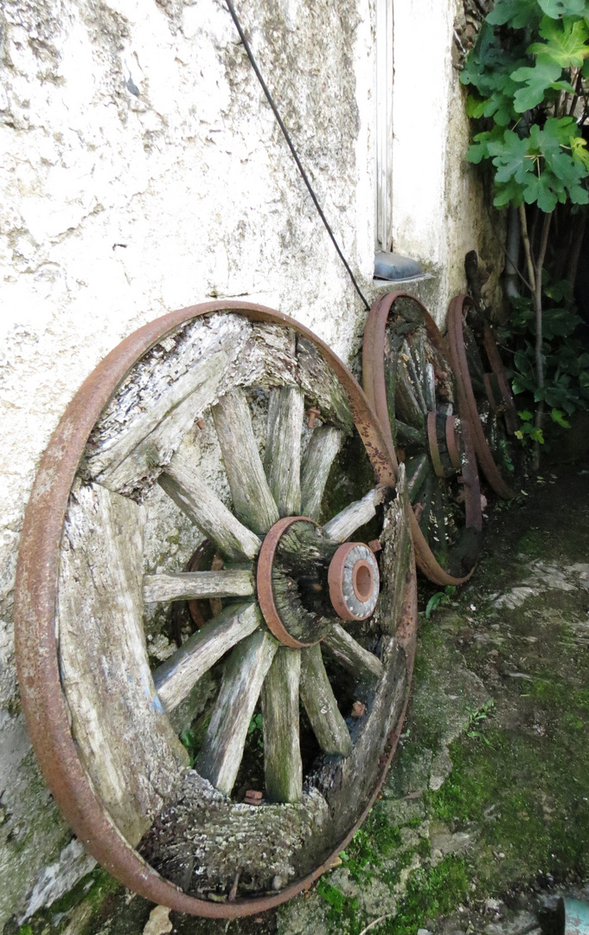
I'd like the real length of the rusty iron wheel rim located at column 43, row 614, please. I'd guess 986 mm.
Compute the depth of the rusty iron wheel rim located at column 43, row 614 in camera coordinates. 1184 mm.
